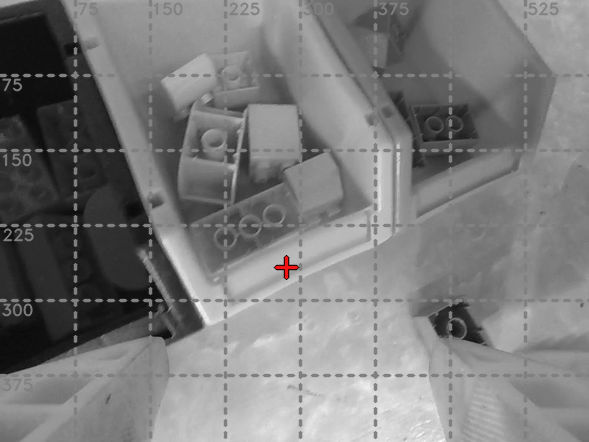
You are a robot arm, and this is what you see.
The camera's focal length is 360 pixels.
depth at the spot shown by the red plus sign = 20 centimeters
